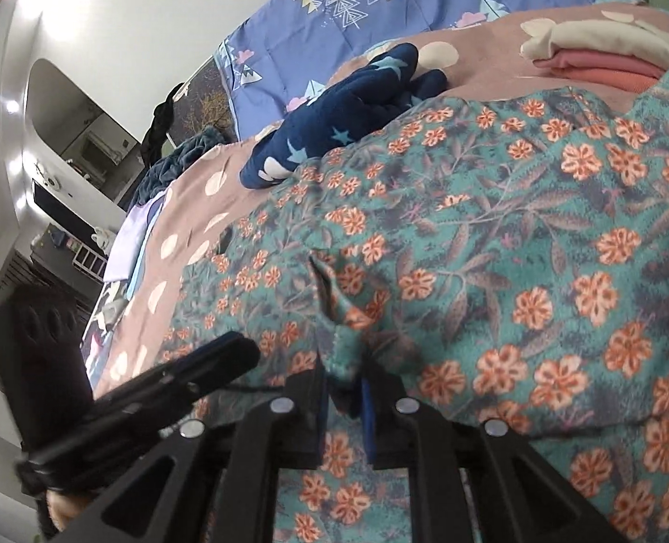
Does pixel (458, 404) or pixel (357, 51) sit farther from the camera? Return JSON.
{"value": "pixel (357, 51)"}

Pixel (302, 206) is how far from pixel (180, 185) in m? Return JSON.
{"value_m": 0.653}

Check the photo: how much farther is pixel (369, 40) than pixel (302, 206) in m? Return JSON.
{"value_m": 0.398}

